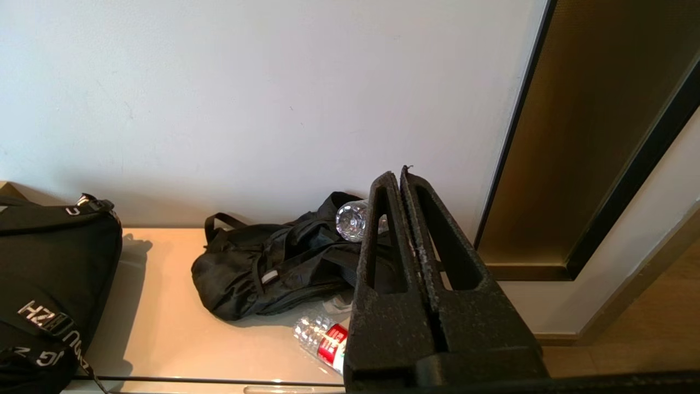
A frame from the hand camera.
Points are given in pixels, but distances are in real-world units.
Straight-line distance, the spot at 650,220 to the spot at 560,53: 727 millimetres.
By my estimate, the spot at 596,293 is 1347 millimetres from the camera.
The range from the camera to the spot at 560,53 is 586 millimetres.
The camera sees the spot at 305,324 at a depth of 667 millimetres.
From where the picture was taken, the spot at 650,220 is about 1003 millimetres away.
